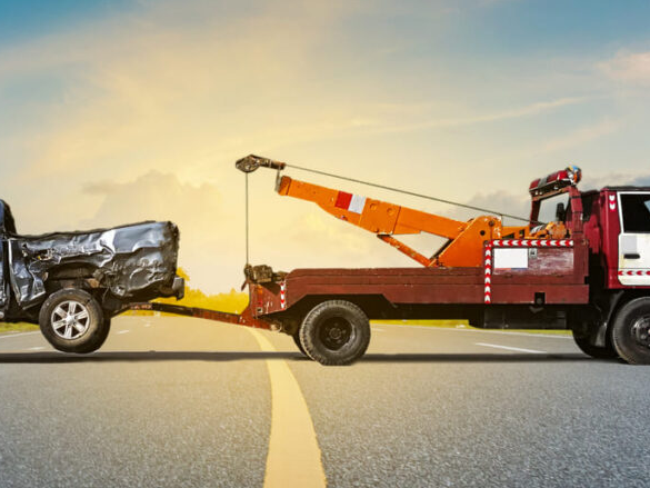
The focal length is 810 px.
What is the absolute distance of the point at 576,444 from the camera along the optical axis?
4.75 metres

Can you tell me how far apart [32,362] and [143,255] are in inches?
78.4

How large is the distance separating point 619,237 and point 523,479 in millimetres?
7918

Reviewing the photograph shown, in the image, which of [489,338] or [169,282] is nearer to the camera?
[169,282]

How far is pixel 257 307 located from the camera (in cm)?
1058

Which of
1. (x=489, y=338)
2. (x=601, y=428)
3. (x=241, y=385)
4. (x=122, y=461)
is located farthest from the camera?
(x=489, y=338)

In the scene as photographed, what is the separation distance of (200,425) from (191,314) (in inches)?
239

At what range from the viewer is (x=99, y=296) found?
35.0 feet

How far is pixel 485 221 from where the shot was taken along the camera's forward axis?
11.9 m

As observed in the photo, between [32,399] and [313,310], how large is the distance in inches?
170

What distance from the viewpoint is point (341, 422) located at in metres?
5.32

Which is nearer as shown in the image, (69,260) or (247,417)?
(247,417)

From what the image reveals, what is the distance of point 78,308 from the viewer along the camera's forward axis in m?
10.1

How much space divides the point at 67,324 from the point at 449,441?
6.72 m

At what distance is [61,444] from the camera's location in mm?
4417

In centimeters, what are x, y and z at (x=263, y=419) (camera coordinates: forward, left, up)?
(538, 41, -117)

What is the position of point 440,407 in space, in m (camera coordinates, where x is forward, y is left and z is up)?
(6.07, -0.84, -1.20)

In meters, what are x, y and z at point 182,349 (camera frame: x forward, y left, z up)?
(11.75, 2.09, -1.56)

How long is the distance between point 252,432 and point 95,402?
1766 millimetres

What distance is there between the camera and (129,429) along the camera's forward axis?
16.1 ft

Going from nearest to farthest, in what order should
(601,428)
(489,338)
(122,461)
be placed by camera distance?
(122,461) < (601,428) < (489,338)

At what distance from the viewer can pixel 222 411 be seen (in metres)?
5.68

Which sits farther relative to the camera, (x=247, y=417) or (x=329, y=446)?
(x=247, y=417)
